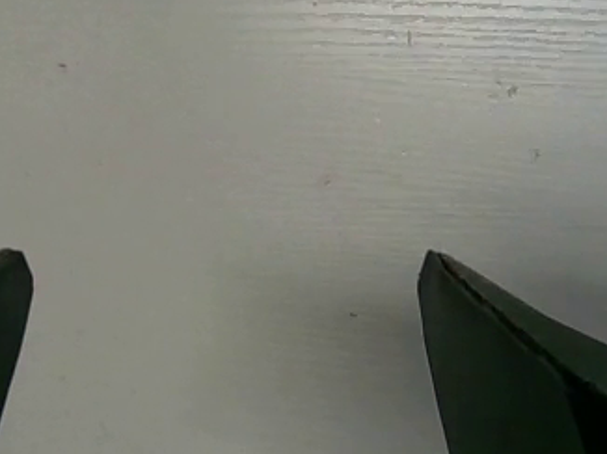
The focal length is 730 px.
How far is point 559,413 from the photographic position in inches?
3.46

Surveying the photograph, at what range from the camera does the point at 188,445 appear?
0.321 metres

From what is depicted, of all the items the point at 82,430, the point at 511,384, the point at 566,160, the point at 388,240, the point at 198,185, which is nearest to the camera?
the point at 511,384

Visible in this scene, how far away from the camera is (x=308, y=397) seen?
0.981ft

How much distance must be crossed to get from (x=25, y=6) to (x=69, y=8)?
0.024 metres

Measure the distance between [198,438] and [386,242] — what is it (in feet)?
0.401

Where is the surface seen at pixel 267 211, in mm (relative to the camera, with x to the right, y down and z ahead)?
(-15, -7, 291)

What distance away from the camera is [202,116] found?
294mm

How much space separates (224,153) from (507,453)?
0.207 meters

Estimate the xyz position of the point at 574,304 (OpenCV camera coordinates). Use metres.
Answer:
(0.094, 0.027, 0.261)

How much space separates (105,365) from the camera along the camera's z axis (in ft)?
1.079

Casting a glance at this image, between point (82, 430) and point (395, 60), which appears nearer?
point (395, 60)

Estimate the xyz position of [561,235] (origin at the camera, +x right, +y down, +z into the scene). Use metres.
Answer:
(0.089, 0.003, 0.258)

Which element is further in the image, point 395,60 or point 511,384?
point 395,60

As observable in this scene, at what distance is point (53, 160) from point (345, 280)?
0.466 ft

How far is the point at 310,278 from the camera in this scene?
290mm

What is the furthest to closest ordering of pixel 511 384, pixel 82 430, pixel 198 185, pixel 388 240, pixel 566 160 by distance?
pixel 82 430
pixel 198 185
pixel 388 240
pixel 566 160
pixel 511 384

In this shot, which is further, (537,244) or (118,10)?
(118,10)

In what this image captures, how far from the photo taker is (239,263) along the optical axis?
299mm

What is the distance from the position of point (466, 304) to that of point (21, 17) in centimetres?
26.6

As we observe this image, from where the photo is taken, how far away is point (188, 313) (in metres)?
0.311

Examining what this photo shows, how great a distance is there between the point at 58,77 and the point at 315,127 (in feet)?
0.394

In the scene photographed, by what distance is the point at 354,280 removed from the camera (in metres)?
0.285
